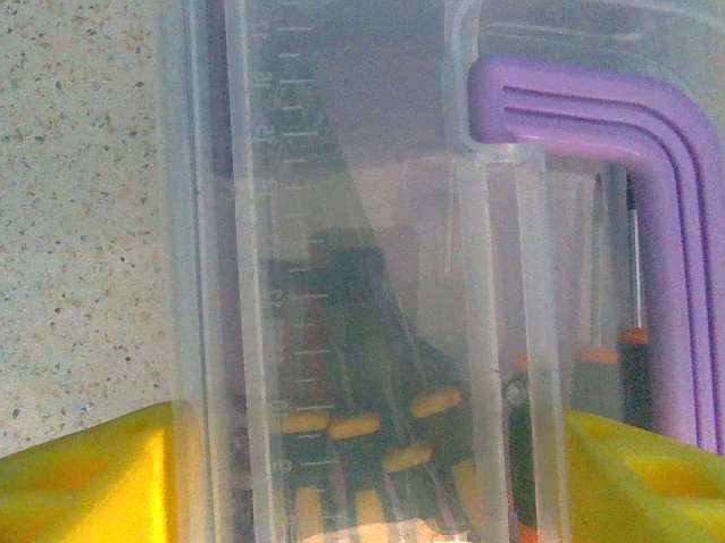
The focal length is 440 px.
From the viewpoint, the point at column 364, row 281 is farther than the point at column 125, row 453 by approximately 2.4 cm.
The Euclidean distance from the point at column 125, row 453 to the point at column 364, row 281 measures 5.4 cm.
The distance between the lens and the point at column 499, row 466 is 8.9 cm.
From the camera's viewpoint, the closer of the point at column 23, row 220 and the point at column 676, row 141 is the point at column 676, row 141.
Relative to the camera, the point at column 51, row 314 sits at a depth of 19.9 cm.
